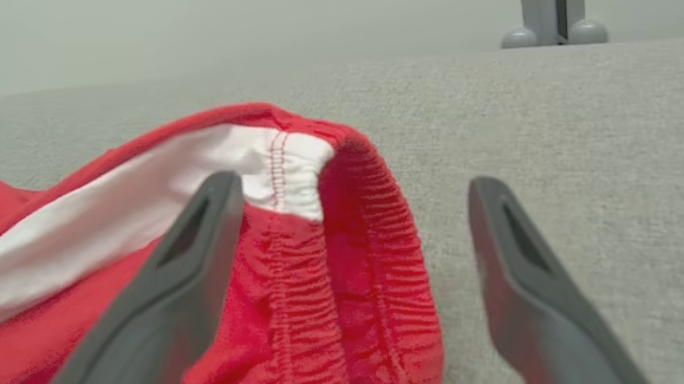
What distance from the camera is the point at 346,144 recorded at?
14.9 centimetres

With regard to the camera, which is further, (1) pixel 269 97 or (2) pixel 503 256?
(1) pixel 269 97

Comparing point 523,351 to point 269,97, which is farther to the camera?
point 269,97

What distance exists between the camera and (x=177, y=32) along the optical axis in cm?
78.0

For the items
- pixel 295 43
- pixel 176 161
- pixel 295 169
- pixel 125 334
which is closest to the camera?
pixel 125 334

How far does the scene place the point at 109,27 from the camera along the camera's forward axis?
0.82 m

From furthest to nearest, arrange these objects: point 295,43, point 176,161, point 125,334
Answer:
point 295,43 > point 176,161 > point 125,334

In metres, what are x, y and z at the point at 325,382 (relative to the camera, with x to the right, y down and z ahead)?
(-0.004, 0.045, 0.141)

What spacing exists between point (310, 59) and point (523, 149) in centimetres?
51.5

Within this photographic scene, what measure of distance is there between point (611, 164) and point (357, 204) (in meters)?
0.12

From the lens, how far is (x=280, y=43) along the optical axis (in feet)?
2.39

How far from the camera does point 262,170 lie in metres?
0.15

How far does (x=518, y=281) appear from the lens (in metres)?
0.08

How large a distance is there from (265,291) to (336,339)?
0.02 m

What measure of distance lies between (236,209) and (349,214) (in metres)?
0.07

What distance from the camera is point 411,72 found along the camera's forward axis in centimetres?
35.9

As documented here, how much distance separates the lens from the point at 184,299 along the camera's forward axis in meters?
0.08

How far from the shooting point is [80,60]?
2.902ft

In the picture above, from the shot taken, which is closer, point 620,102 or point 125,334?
point 125,334

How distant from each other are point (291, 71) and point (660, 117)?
0.24 m

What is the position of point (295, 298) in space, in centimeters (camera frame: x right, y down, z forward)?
(-1.1, 2.6, 14.5)

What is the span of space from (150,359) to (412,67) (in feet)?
1.04

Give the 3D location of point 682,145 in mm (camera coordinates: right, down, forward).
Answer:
(139, -19, 229)
